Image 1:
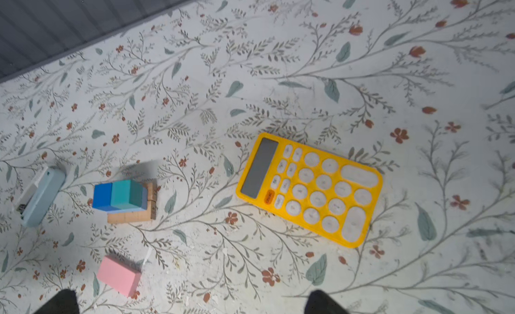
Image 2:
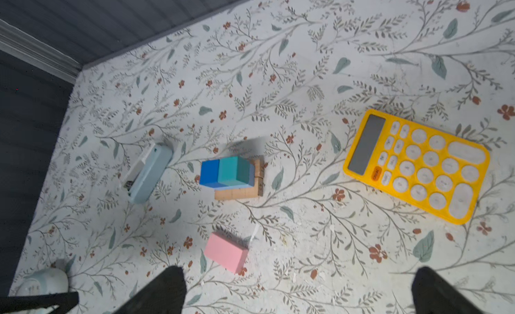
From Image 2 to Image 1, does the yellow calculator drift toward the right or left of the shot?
left

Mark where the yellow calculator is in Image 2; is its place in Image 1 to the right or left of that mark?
left

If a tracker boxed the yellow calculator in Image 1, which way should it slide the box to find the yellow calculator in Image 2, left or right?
right

